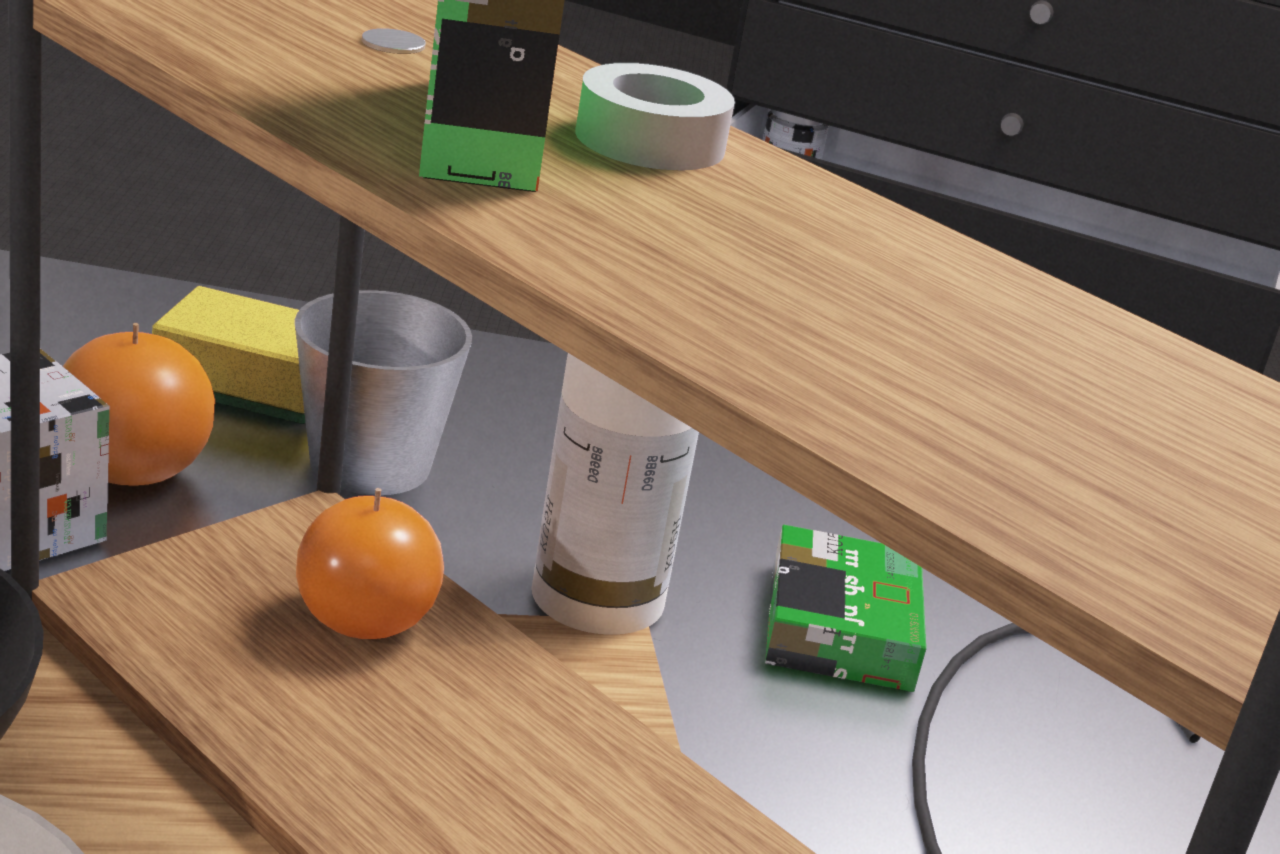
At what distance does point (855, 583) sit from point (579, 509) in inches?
5.78

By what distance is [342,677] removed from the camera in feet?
2.57

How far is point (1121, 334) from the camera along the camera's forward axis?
0.56 m

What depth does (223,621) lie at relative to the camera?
80.4 cm

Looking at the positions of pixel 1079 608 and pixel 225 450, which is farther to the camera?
pixel 225 450

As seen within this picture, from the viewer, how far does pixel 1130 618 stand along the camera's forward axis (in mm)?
415

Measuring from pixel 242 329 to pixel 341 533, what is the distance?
25.3cm

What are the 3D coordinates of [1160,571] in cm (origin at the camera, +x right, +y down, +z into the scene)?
(12.2, 3.4, 43.6)

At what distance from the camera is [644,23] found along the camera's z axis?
4.19 m

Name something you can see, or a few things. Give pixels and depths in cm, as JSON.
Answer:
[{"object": "bottle", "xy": [610, 506], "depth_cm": 83.0}, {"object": "sponge", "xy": [241, 350], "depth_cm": 98.1}]

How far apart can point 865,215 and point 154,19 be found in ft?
0.89

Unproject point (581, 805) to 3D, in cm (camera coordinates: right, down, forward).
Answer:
(-2.3, 15.0, 73.4)

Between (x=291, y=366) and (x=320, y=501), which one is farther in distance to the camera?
(x=291, y=366)

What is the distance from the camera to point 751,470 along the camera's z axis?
3.373 feet

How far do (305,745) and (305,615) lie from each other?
9.0 cm

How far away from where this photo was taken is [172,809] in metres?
0.71

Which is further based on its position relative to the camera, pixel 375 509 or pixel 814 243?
pixel 375 509

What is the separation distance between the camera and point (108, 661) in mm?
767
